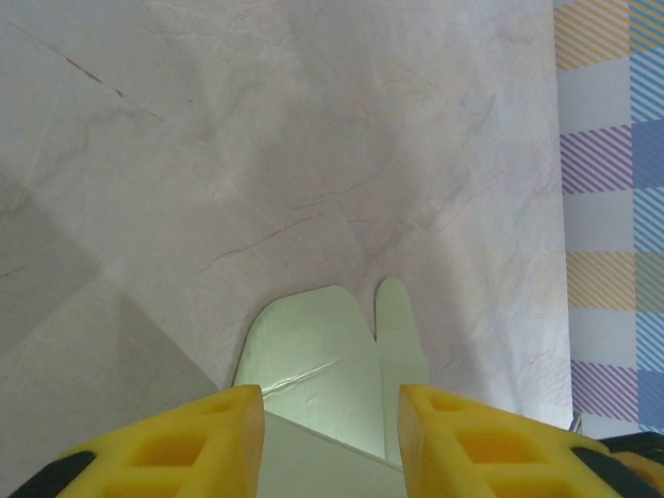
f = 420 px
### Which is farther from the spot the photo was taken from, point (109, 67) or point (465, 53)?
point (465, 53)

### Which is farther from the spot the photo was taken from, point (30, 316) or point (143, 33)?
point (143, 33)

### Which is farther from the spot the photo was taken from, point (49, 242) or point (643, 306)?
point (643, 306)

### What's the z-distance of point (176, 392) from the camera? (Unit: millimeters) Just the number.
145

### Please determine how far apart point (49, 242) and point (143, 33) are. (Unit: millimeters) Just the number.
74

